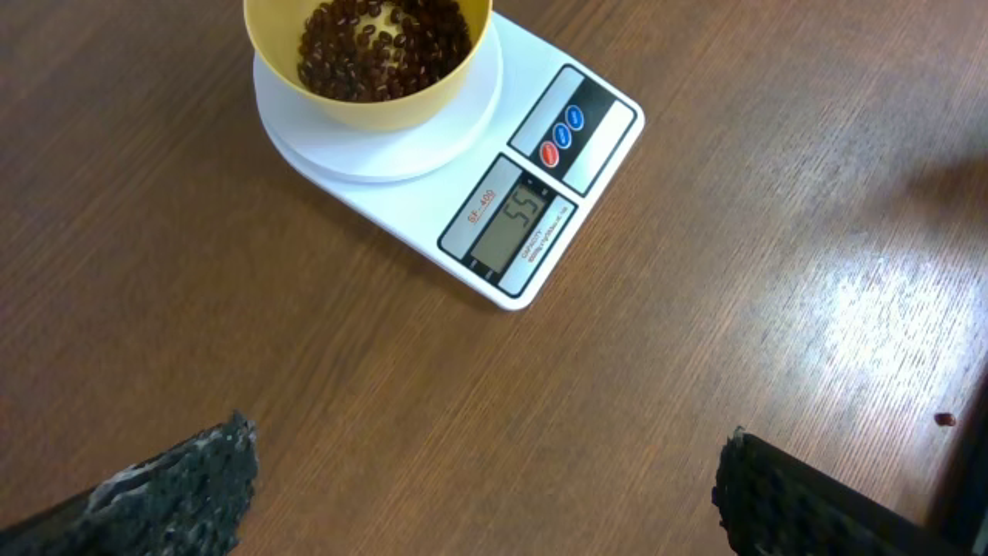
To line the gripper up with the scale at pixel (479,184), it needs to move one centimetre to the left.
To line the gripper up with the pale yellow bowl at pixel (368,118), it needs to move six centimetres to the left.
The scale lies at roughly twenty-nine centimetres from the camera.
